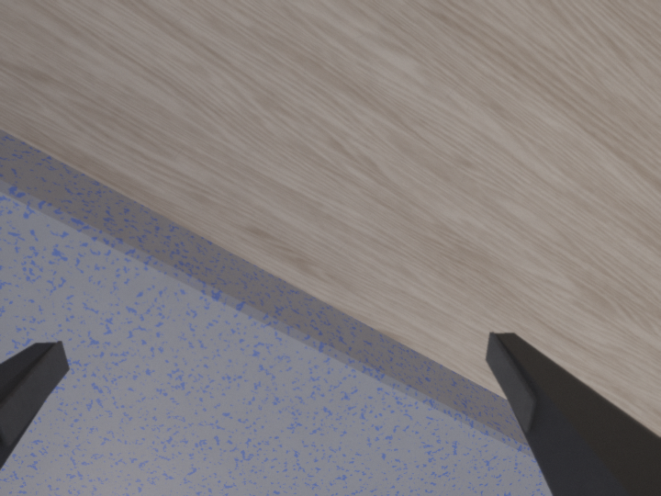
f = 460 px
end effector tip to the spot at 235,321 distance: 0.030 meters.
claw tip to the spot at 5,291 distance: 0.081 meters.
fingertips → the spot at 246,469: 0.075 meters.
